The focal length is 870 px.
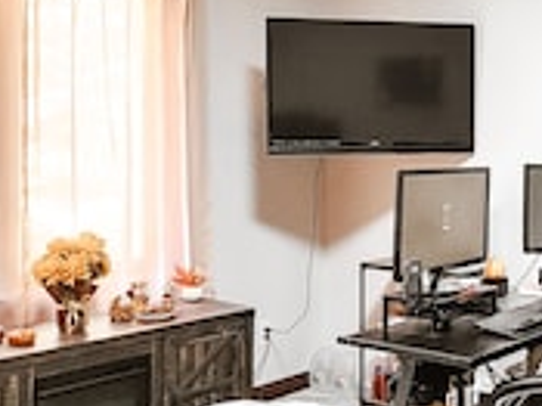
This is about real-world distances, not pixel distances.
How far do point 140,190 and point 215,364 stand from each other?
31.7 inches

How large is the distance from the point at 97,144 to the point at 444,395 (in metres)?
1.81

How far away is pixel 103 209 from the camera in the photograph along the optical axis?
12.3ft

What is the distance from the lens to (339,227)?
15.0 ft

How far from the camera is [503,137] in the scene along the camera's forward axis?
3.92 meters

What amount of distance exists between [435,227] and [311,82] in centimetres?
100

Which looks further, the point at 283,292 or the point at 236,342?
the point at 283,292

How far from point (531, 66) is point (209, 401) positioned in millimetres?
2008

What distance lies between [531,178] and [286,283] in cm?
156

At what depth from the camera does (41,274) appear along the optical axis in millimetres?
3328

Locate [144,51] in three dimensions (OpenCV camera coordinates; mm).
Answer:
(-521, -660, 3844)

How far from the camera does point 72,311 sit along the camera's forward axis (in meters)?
3.36

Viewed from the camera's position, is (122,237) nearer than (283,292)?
Yes

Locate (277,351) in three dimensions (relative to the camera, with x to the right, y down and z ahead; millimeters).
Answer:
(60, 748, 4525)

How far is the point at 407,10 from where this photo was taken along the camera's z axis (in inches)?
168

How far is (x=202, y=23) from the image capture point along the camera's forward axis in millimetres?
4004

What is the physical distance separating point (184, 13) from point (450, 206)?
1.48 metres

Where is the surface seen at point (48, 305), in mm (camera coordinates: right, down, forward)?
(-840, 390, 3635)

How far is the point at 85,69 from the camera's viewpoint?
144 inches

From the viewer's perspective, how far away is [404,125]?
13.0 feet
